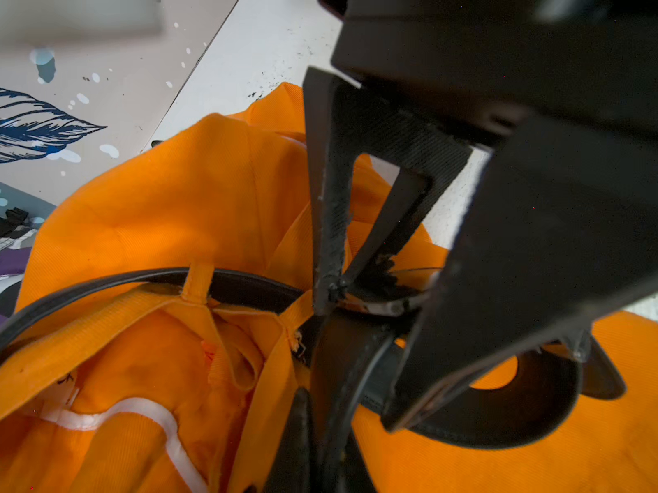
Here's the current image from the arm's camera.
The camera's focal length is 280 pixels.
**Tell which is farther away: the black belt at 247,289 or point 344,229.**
black belt at 247,289

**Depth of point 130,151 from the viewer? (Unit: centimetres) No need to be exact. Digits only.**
47

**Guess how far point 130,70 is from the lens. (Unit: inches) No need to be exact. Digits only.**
18

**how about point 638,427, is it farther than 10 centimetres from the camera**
yes

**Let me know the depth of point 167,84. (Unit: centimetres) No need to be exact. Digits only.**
51

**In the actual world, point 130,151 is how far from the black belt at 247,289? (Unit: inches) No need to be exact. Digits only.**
19

